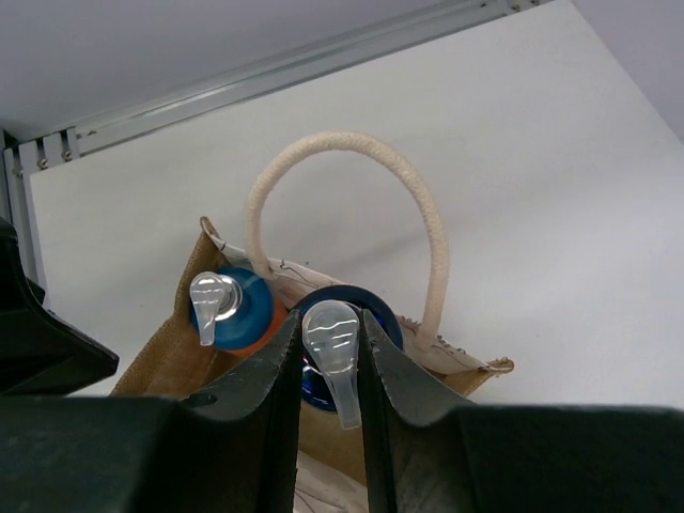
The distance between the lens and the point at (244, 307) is 265 mm.
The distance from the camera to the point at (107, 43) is 479 mm.
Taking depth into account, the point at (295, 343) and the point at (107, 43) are 528 mm apart.
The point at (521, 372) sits 389 mm from the camera.
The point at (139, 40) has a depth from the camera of 489 mm.
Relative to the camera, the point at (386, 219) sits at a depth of 442 mm.
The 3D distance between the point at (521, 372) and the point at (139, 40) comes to 555 mm.
